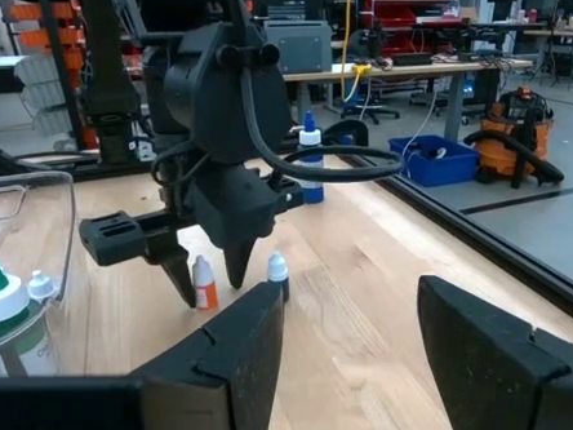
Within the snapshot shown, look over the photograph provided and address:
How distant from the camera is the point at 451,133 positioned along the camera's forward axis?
10.709 feet

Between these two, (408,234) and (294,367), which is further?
(408,234)

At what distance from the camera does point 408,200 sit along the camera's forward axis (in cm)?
56.1

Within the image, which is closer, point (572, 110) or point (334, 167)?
point (334, 167)

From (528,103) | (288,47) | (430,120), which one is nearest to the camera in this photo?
(288,47)

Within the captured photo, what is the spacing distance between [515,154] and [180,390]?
3254 millimetres

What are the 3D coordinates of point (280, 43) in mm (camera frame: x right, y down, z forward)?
(-30, -1005, 2447)

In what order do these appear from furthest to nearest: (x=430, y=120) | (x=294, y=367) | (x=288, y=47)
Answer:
(x=430, y=120), (x=288, y=47), (x=294, y=367)

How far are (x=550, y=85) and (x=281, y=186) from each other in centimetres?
614.8

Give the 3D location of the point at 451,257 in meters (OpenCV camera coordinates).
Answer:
(0.174, 0.045, 0.426)

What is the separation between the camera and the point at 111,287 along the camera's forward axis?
416 millimetres

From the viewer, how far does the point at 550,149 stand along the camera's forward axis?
3.508 m

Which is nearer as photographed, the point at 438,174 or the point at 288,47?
the point at 288,47

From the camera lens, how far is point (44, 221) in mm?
562

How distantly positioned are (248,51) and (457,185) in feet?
9.735

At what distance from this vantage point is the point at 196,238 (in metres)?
0.498

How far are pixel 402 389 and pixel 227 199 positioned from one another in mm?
178

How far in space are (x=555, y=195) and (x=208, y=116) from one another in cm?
304.7

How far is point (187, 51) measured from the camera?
24.2 cm

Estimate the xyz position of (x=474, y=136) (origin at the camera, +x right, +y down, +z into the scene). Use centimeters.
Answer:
(141.6, -59.3, 304.0)

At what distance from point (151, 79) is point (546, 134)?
3.284 m

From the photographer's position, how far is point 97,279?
0.430 meters

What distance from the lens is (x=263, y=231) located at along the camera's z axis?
30.7cm
